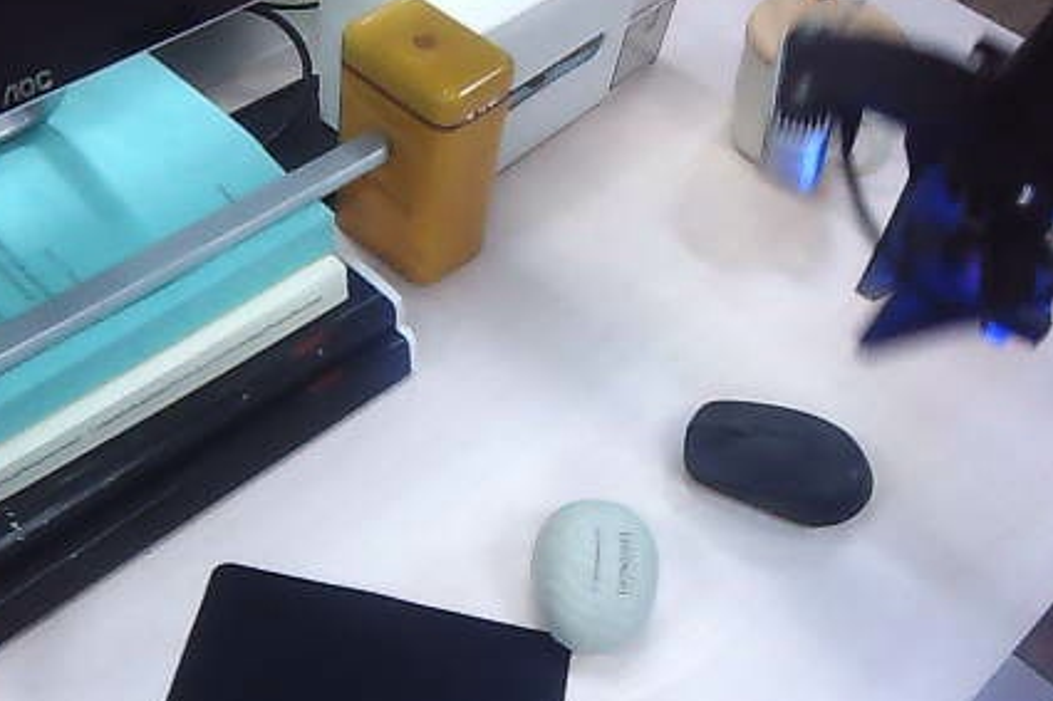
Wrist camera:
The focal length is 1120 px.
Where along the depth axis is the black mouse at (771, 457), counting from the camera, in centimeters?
About 58.9 centimeters.

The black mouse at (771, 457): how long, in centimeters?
About 9.6 centimeters.

